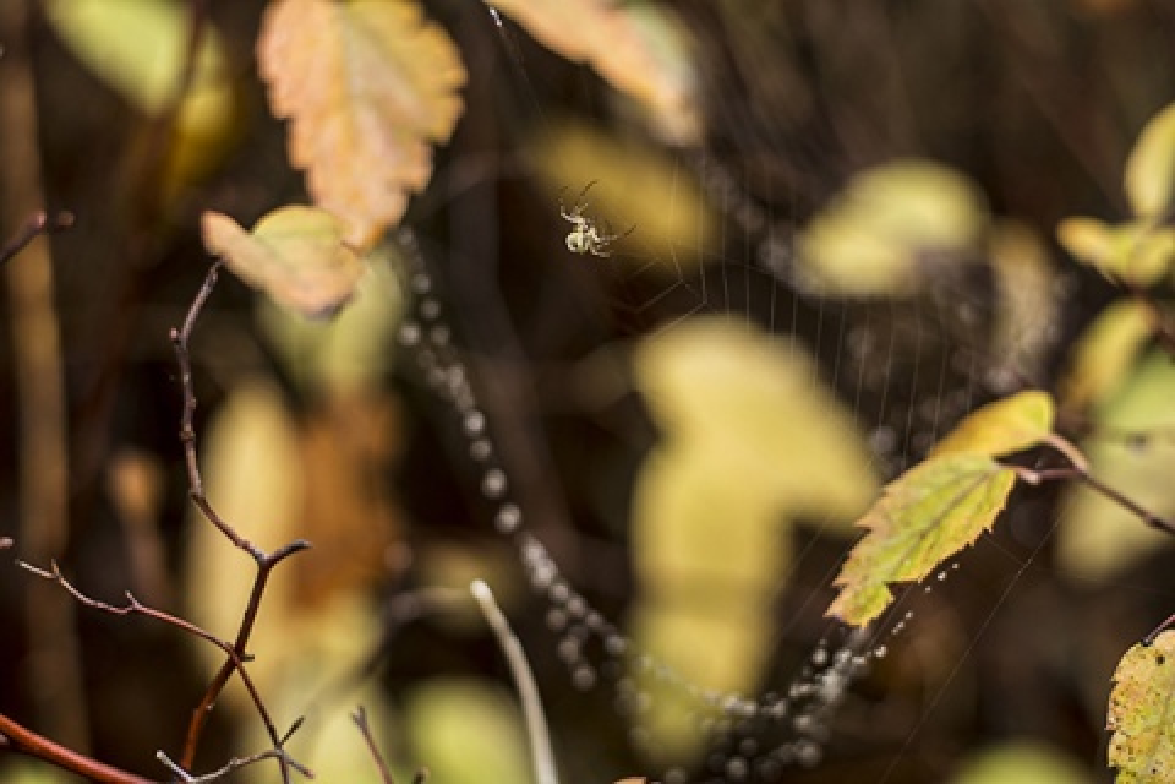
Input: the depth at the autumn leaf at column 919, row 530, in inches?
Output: approximately 15 inches
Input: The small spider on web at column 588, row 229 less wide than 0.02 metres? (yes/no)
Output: yes
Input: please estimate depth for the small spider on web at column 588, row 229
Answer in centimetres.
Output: approximately 38 centimetres
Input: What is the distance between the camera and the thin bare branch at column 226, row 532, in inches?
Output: approximately 13 inches
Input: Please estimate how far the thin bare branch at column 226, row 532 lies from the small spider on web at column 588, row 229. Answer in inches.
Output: approximately 3 inches
